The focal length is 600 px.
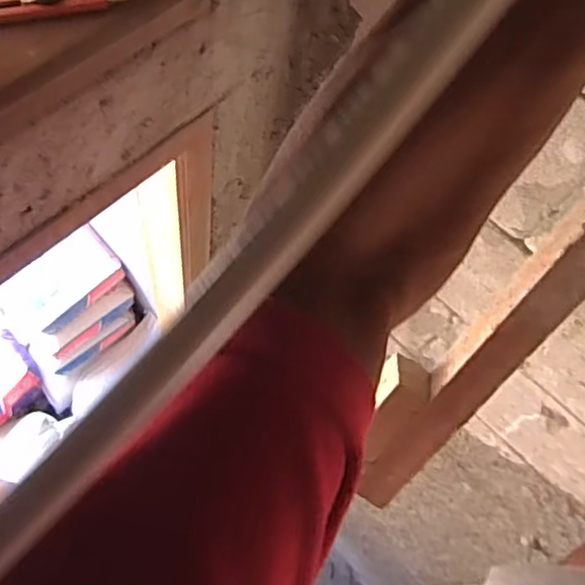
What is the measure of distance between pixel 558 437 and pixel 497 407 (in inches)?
3.38

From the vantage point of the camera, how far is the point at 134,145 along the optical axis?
1.921 feet

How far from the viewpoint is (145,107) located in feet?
1.810

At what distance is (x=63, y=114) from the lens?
46.4 centimetres

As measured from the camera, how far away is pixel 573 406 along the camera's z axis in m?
0.834

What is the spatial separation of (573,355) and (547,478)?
34.2 cm

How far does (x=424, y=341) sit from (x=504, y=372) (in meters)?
0.385

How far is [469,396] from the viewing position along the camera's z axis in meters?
0.619

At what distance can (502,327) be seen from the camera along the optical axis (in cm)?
57.7

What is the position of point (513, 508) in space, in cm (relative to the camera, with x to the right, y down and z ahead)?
(34.9, 33.7, 119.9)

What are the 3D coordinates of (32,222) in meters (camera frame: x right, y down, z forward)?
(-0.255, -0.070, 0.545)

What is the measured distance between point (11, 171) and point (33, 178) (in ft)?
0.105

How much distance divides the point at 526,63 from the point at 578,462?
2.814 feet

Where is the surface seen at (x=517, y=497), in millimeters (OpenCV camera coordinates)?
(347, 310, 1162)

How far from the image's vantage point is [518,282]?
0.596 meters

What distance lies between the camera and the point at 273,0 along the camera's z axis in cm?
58.4

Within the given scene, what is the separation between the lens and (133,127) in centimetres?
56.2
